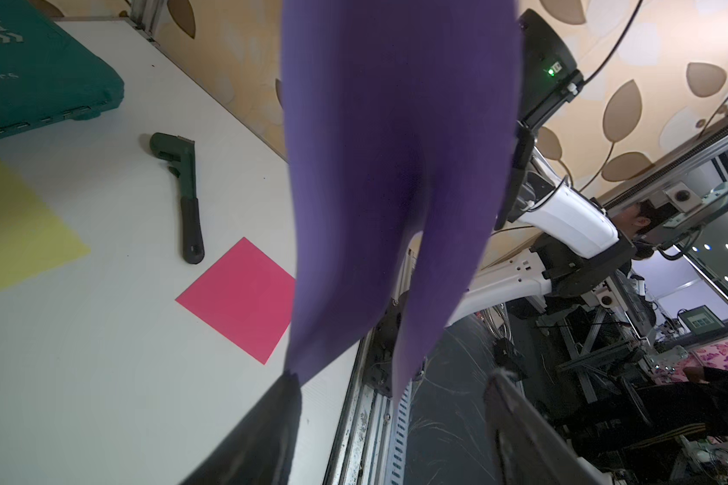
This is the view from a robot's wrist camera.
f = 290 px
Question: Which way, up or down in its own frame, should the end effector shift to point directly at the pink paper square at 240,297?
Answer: down

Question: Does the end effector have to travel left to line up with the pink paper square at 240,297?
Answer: yes

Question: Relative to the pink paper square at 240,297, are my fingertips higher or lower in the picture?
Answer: lower

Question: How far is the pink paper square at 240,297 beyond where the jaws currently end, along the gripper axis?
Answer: about 28.5 centimetres

